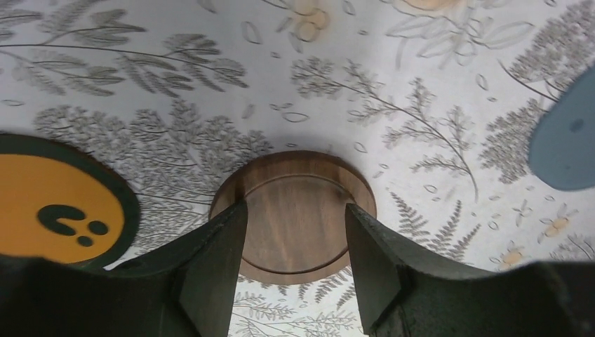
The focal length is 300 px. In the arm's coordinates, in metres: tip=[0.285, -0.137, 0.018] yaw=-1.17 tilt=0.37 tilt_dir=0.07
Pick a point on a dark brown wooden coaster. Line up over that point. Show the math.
Dark brown wooden coaster: pixel (298, 242)
Going straight down, the gripper lands at: (293, 205)
Gap right in the picture ≈ 0.003 m
Gap up in the picture ≈ -0.026 m
Picture right, in the arm's axes = (cos(yaw), sin(yaw)) = (cos(-1.17), sin(-1.17)) = (0.390, -0.921)
Picture up, in the arm's axes = (-sin(yaw), cos(yaw)) = (0.921, 0.390)
Move = gap right * picture right + gap up * picture up = 0.003 * (0.390, -0.921) + (-0.026) * (0.921, 0.390) = (-0.023, -0.013) m
New position = tip + move = (0.285, -0.137) + (-0.023, -0.013) = (0.262, -0.150) m
Distance to move = sqrt((-0.023)^2 + (-0.013)^2) = 0.026 m
Lined up before moving (within 0.02 m)? 0.026 >= 0.02, so no
